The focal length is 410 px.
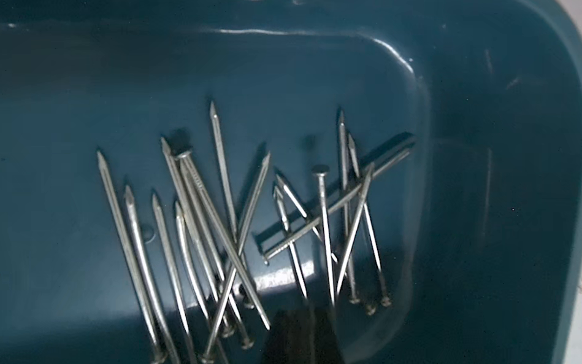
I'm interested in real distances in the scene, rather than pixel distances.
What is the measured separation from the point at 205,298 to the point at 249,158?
0.050 metres

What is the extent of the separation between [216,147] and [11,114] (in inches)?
2.29

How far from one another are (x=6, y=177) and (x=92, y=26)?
0.156 feet

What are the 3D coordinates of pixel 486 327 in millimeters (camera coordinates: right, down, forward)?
(71, 48, 162)

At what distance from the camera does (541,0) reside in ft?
0.285

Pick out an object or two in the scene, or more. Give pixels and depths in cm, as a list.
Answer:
- teal storage box (544, 72): 10.7 cm
- nails (234, 250): 15.3 cm

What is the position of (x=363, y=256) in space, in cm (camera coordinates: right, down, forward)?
(2.9, 2.7, 17.5)

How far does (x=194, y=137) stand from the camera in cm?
13.5

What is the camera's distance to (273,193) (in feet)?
0.499

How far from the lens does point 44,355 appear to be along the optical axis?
145 mm

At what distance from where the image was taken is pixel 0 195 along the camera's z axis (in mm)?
123

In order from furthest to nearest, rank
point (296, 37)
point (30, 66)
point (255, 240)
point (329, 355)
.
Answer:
1. point (255, 240)
2. point (296, 37)
3. point (30, 66)
4. point (329, 355)

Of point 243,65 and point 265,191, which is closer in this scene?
point 243,65

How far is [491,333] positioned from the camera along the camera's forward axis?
0.160 meters

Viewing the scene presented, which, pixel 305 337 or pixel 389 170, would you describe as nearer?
pixel 305 337

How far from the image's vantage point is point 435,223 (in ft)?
0.572

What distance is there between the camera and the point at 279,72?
0.135 meters
